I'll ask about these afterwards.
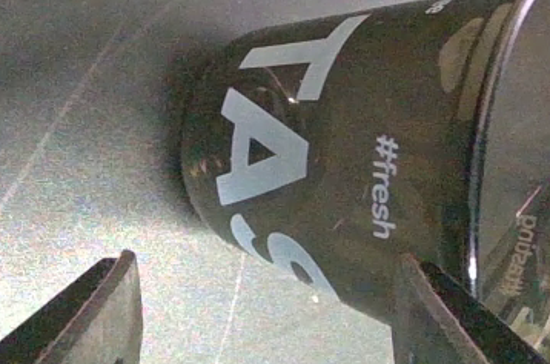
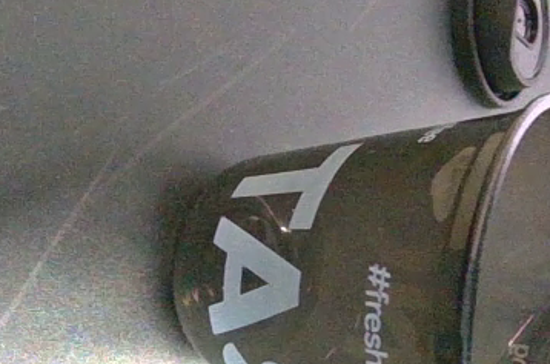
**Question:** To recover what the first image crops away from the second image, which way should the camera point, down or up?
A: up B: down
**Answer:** A: up

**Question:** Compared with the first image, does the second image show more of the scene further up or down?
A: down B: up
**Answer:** B: up

